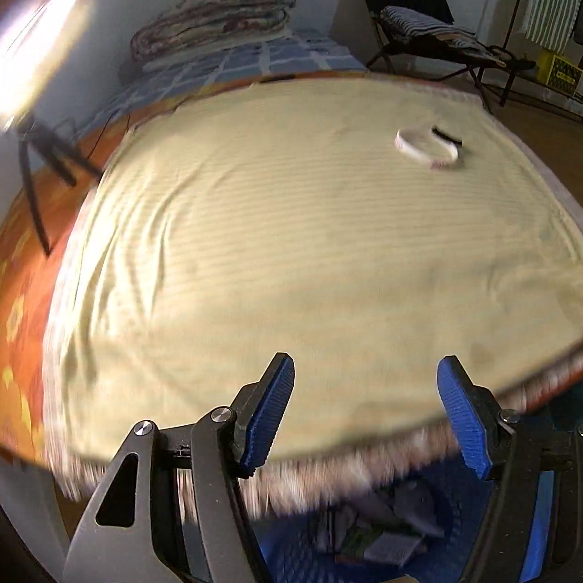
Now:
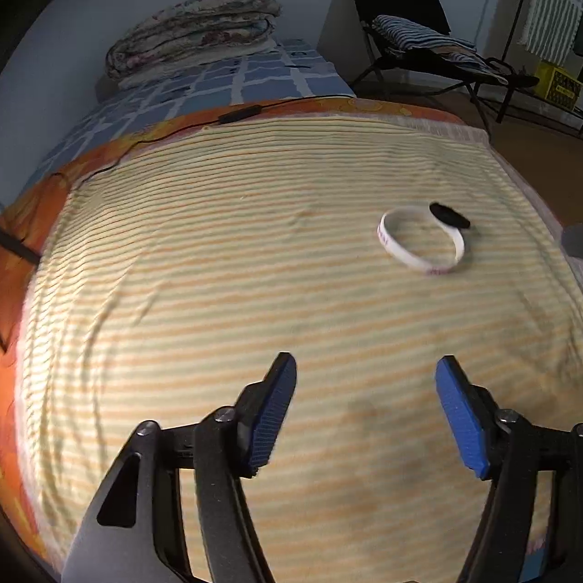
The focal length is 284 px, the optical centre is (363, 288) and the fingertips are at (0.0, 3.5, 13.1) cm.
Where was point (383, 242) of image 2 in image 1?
[398, 147]
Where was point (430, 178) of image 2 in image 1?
[432, 118]
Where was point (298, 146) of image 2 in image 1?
[330, 96]
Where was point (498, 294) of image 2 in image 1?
[486, 184]
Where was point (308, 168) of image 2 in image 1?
[339, 108]
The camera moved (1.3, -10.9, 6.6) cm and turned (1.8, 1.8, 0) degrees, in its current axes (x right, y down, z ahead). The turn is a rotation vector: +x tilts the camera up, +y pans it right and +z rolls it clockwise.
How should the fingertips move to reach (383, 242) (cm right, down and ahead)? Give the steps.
Same point in image 1: (398, 147)
Lens distortion: too large to triangulate
Depth by eye ≈ 21.9 cm
Right of the camera = (x - centre x) × depth / focal length = (383 - 363) × 21.9 / 284 = 1.5 cm
Down from the camera = (y - centre y) × depth / focal length = (242 - 288) × 21.9 / 284 = -3.5 cm
From the fingertips = (right, down, depth) - fingertips = (1.5, -3.5, 21.9) - (0.0, 3.5, 13.1) = (1.5, -7.0, 8.8) cm
Between the fingers? no
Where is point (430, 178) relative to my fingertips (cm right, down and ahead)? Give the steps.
Same point in image 1: (432, 118)
Lens distortion: too large to triangulate
Depth by eye ≈ 28.1 cm
Right of the camera ≈ 7.1 cm
Down from the camera ≈ -11.8 cm
From the fingertips = (right, down, depth) - fingertips = (7.1, -11.8, 28.1) - (0.0, 3.5, 13.1) = (7.1, -15.3, 15.0) cm
Between the fingers? no
